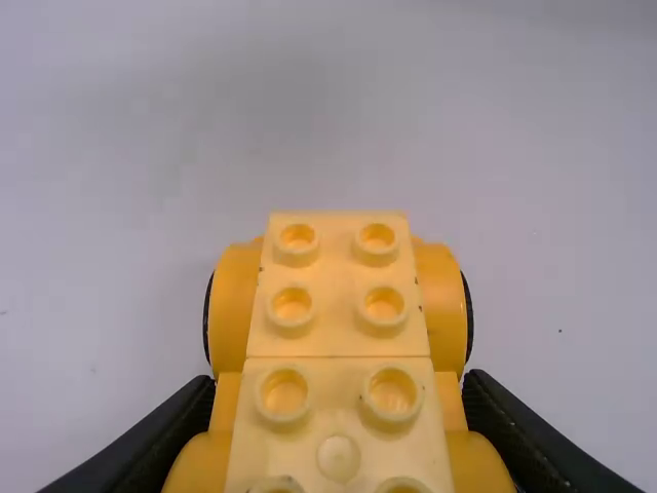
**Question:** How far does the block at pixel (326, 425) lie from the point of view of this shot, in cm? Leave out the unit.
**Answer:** 6.1

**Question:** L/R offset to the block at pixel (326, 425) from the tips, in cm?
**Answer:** 0.2 to the left

